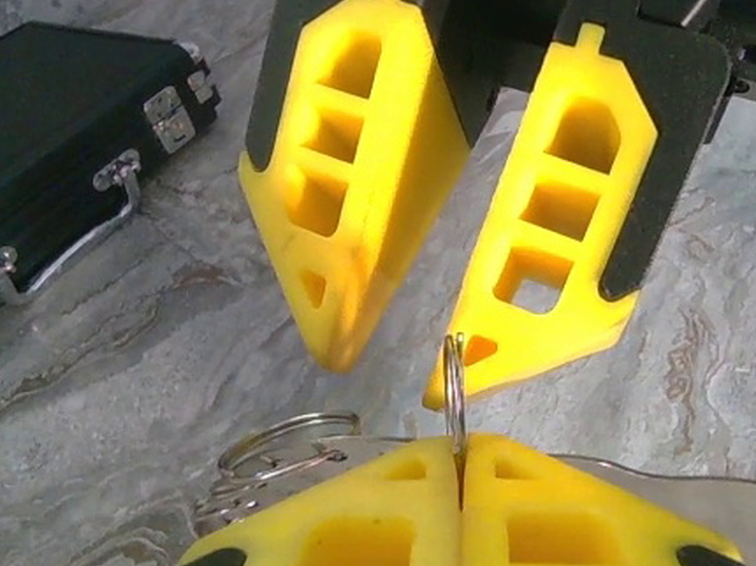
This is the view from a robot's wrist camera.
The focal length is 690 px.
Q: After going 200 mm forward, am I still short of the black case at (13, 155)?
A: Yep
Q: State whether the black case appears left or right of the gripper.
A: Left
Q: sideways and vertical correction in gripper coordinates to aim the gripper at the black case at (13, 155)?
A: Left 260 mm, then down 68 mm
